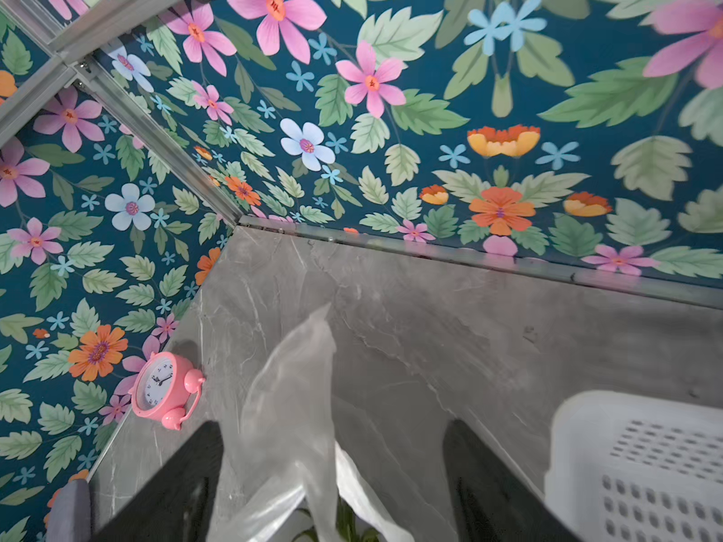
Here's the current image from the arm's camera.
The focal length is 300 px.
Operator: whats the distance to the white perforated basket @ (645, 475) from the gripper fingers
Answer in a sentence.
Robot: The straight-line distance between the gripper tips and the white perforated basket @ (645, 475) is 0.342 metres.
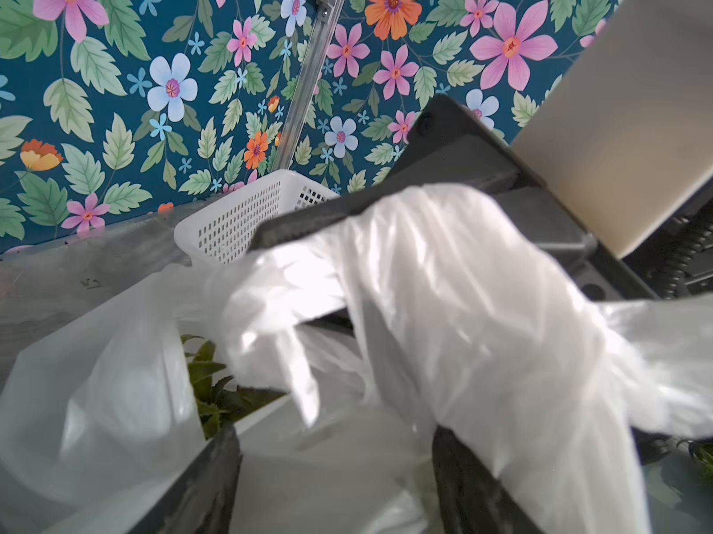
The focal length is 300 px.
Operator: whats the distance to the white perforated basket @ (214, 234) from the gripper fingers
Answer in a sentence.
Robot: The straight-line distance between the gripper tips and the white perforated basket @ (214, 234) is 0.379 metres.
